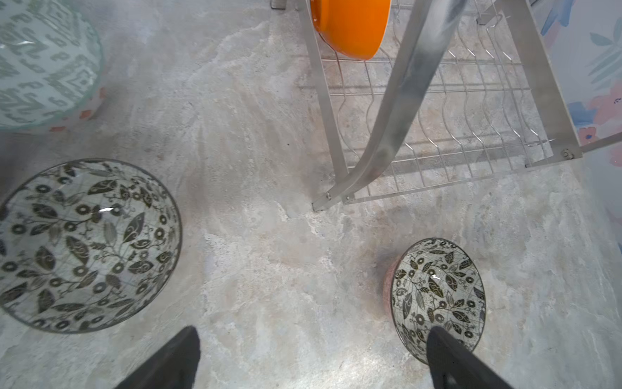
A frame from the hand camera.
<question>what depth is the green-pattern bowl at (37,55) at
Use metres.</question>
<answer>0.230</answer>
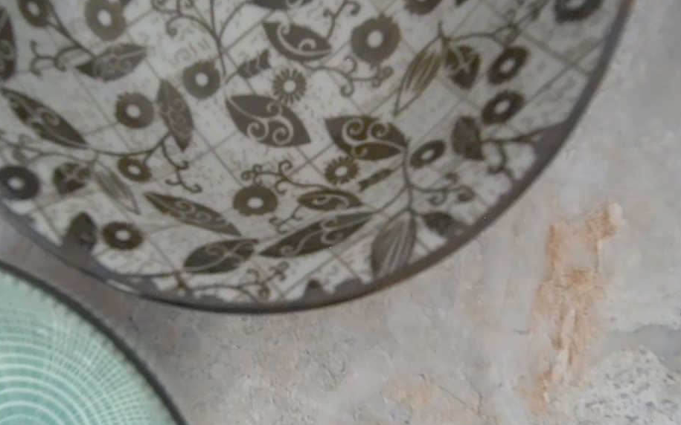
<question>what depth is the spot at (561,101) at
Use metres.</question>
<answer>0.085</answer>
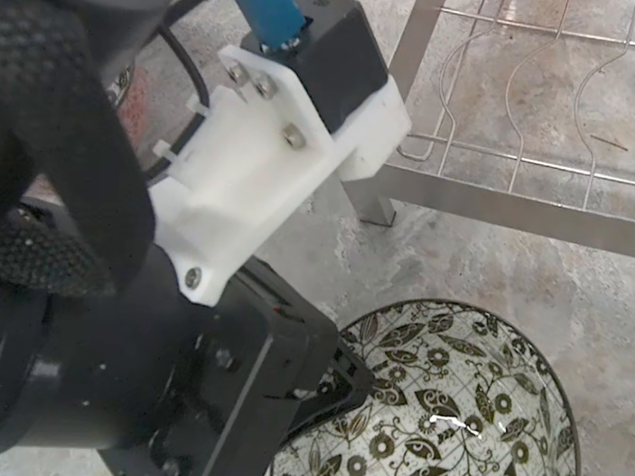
<question>what depth is the spot at (315,158) at
Use metres.</question>
<answer>0.187</answer>
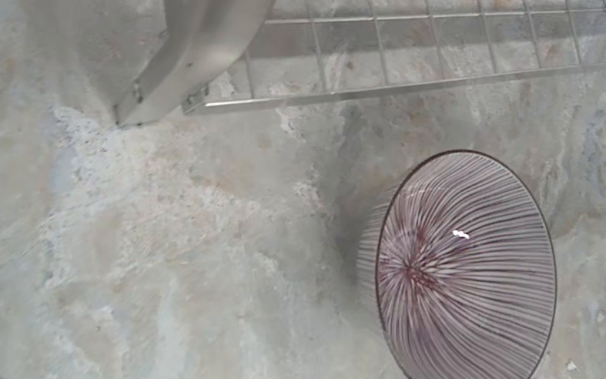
<question>what depth is the spot at (82,317) at
Use metres.</question>
<answer>0.233</answer>
